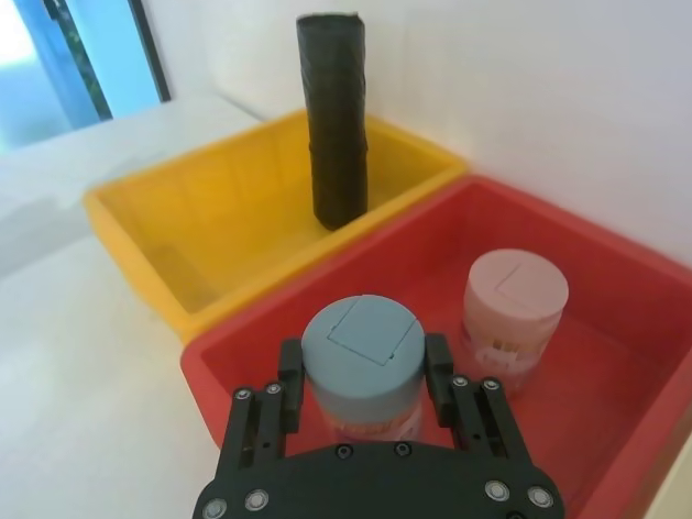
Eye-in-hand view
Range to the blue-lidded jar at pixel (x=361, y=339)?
Roughly 16.7 cm.
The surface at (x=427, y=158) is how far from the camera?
Roughly 34.4 cm.
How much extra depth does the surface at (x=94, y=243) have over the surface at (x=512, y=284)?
Roughly 16.7 cm.
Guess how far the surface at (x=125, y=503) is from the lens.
Roughly 23.3 cm.
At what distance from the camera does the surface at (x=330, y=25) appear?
Roughly 27.1 cm.
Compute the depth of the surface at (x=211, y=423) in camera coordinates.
Roughly 18.9 cm.
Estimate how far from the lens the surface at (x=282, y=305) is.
Roughly 23.5 cm.
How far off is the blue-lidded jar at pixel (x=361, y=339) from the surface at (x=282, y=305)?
Roughly 8.0 cm.
